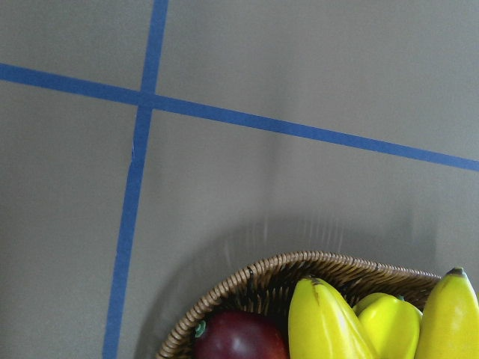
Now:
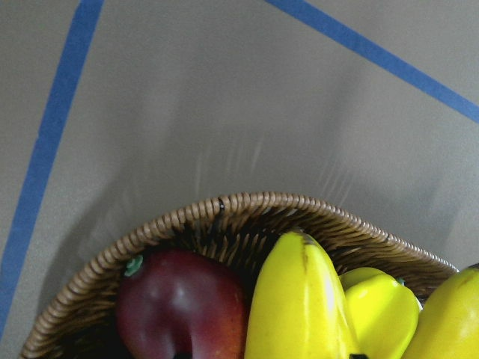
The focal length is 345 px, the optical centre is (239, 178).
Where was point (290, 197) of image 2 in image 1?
[296, 254]
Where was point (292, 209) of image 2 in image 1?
[300, 262]
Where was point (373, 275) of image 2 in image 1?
[377, 298]
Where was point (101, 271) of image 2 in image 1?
[179, 337]
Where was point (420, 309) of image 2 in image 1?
[421, 315]
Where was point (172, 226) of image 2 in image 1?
[221, 294]
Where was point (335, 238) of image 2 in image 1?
[340, 276]
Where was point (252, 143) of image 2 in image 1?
[261, 221]
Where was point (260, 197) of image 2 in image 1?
[275, 259]
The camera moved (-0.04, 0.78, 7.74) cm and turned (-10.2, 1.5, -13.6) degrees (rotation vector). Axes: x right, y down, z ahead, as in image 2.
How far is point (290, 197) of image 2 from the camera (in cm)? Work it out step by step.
Match in image 1: (296, 254)
Lens distortion: small
Corrected for the turn = (296, 254) rotated by (10.2, -1.5, 13.6) degrees = (274, 202)
Parallax in x = 274 − 290 = -16 px
Pixels from centre = 274 − 239 = 35 px
Depth = (focal length × move right − pixels from centre × move ahead) / parallax = (345 × (-0.04) − 35 × 7.74) / (-16) = (-13.8 − 270.9) / (-16) = -284.7 / (-16) = 17.8 cm
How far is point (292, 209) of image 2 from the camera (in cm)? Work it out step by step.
Match in image 1: (300, 262)
Lens distortion: small
Corrected for the turn = (300, 262) rotated by (10.2, -1.5, 13.6) degrees = (276, 210)
Parallax in x = 276 − 292 = -16 px
Pixels from centre = 276 − 239 = 37 px
Depth = (focal length × move right − pixels from centre × move ahead) / parallax = (345 × (-0.04) − 37 × 7.74) / (-16) = (-13.8 − 286.38) / (-16) = -300.18 / (-16) = 18.8 cm
